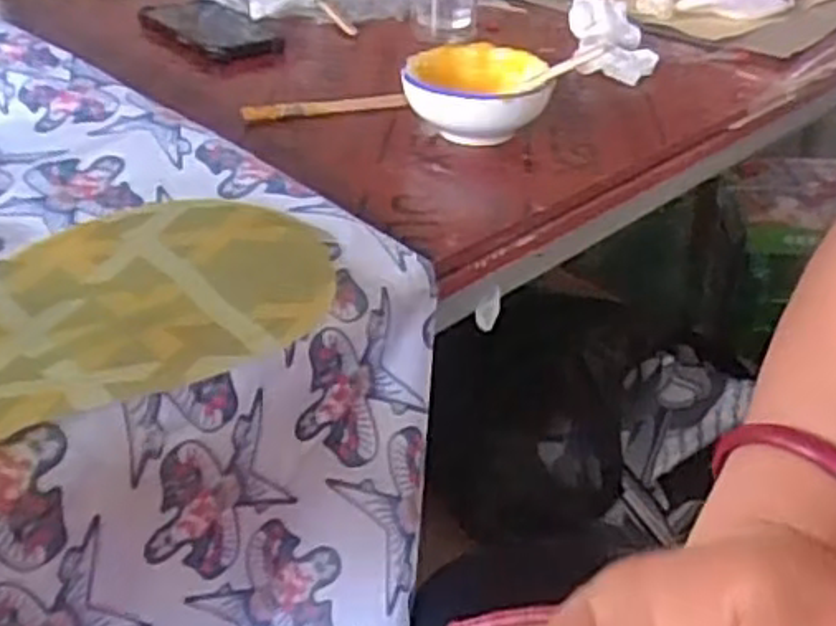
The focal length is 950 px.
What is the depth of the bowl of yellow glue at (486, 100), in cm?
70.2
